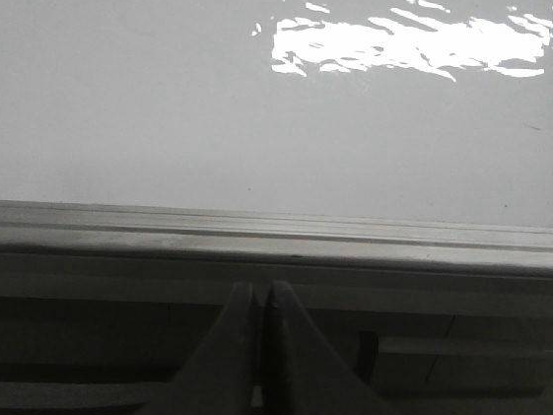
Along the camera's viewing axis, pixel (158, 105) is 8 inches out.
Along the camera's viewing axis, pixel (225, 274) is 7 inches out.
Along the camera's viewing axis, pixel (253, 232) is 8 inches out.
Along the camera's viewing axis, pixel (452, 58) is 8 inches out.
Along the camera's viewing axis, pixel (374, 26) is 8 inches out.
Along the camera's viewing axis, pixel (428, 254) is 8 inches out.
